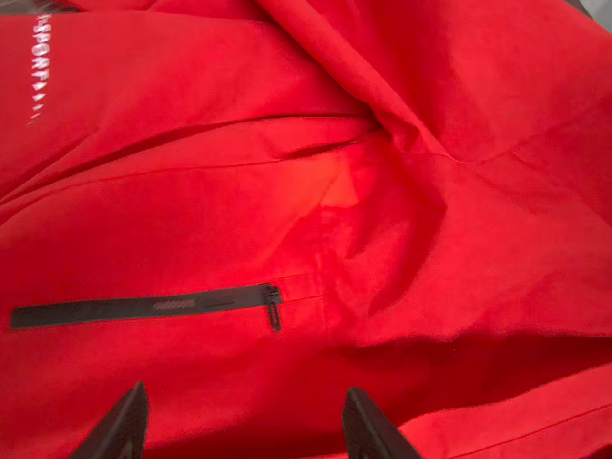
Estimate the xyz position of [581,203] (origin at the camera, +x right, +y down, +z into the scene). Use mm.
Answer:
(210, -20, 297)

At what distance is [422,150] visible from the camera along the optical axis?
0.873ft

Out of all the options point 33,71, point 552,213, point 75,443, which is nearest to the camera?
point 75,443

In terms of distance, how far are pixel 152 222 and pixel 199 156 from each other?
54 mm

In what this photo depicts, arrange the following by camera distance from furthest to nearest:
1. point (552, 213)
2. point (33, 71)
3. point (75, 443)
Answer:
point (552, 213) > point (33, 71) > point (75, 443)

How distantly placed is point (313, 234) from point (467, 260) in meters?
0.112

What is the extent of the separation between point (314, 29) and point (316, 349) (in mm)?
239

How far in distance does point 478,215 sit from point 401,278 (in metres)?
0.072

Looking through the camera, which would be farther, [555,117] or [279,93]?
[555,117]

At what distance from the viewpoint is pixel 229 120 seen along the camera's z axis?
0.245 meters

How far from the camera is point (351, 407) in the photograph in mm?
94

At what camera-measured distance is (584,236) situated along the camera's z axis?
29.4 cm

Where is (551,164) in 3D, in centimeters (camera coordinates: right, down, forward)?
(18.9, -4.9, 29.5)

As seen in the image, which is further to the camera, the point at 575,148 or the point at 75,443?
the point at 575,148

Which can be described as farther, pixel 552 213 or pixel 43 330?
pixel 552 213

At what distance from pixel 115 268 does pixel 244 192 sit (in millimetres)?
100

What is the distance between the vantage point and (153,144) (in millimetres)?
225

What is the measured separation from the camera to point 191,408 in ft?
0.642

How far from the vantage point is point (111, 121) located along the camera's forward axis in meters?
0.213

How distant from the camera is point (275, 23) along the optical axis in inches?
11.40

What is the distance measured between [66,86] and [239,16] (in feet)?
0.548

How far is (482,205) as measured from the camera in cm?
26.6

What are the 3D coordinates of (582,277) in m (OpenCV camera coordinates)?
(0.206, 0.034, 0.291)
